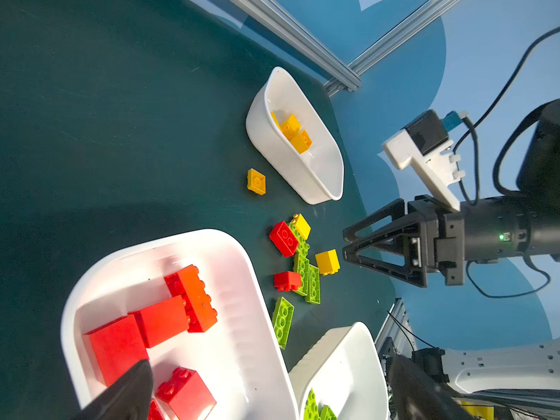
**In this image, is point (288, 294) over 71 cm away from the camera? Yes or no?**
no

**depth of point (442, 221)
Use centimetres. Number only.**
22.0

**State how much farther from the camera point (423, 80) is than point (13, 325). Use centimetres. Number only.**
55.1

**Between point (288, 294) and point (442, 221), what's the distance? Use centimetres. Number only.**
24.1

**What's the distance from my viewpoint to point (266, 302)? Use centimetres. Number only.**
34.1

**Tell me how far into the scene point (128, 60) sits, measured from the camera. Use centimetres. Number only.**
28.7

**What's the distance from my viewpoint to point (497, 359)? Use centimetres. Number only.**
41.7

